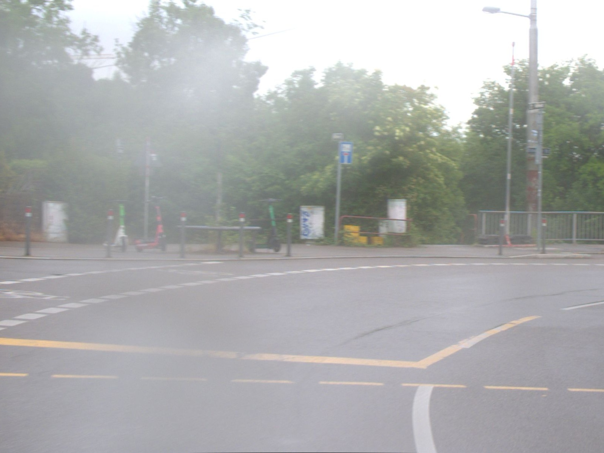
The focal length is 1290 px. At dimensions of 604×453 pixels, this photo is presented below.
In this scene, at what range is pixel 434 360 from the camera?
506 inches

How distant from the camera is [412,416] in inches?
374

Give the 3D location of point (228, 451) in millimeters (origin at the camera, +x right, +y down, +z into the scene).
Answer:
(-447, 1358, 7863)

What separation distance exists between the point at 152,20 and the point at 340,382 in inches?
1962

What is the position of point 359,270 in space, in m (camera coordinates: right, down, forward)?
(1.15, 0.86, 25.74)

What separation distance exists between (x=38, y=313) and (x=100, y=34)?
42693 millimetres

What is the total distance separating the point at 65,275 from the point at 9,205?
522 inches

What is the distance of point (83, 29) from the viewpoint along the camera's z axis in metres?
55.3

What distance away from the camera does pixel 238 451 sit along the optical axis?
25.9 ft

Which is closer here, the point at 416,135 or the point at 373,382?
the point at 373,382

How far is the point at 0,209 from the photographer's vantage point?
32.9 metres

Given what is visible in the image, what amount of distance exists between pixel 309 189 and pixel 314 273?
16.5 meters

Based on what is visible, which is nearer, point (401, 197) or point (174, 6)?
point (401, 197)

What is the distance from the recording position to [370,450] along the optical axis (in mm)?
8028

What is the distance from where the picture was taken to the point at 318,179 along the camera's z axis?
4038 centimetres

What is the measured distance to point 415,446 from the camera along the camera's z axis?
8.26 metres

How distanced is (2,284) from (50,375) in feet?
26.1

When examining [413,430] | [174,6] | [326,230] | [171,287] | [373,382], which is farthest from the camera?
[174,6]

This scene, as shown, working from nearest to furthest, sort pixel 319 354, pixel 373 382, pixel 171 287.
pixel 373 382 → pixel 319 354 → pixel 171 287

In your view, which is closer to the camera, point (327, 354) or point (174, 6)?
point (327, 354)

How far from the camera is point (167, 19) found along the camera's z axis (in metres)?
57.5

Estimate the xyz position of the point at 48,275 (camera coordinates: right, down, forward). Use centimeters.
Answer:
(-396, 76, 2016)

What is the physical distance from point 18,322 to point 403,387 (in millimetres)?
5089
